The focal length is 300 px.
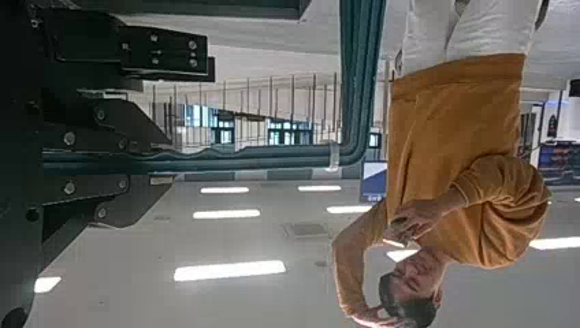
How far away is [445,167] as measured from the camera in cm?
95.4

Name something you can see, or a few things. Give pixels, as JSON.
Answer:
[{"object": "handle", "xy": [205, 157]}]

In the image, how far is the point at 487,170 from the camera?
0.868 meters

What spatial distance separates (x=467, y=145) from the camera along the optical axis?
92.0cm

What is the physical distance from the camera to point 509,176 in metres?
0.851

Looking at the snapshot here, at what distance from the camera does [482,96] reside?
2.977 ft

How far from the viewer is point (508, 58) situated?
89.3cm

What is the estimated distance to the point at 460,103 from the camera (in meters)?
0.931

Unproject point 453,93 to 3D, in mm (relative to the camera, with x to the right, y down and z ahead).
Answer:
(516, -237, 942)

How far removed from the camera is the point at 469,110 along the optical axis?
919mm
